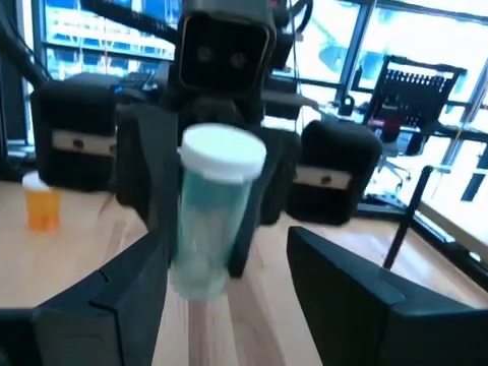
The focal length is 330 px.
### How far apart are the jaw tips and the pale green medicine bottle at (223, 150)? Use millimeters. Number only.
30

